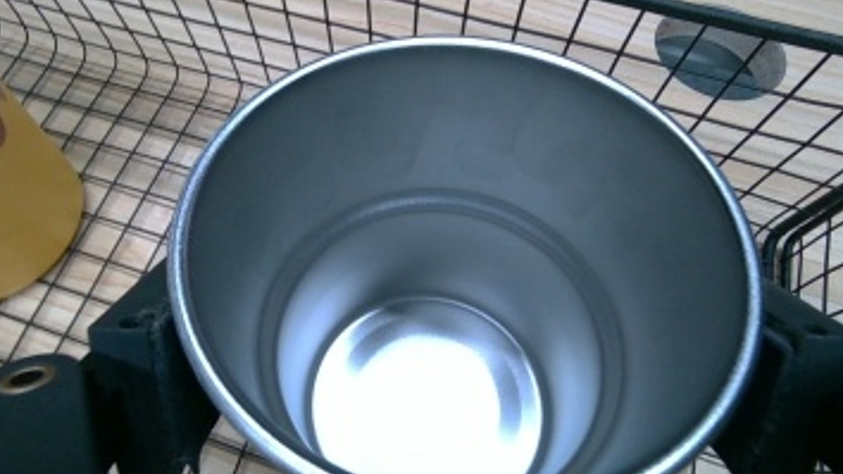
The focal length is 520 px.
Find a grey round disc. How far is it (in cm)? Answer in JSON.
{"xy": [717, 55], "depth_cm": 19.9}
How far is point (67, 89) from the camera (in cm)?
19.4
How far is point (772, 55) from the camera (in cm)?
20.0
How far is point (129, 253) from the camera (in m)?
0.166
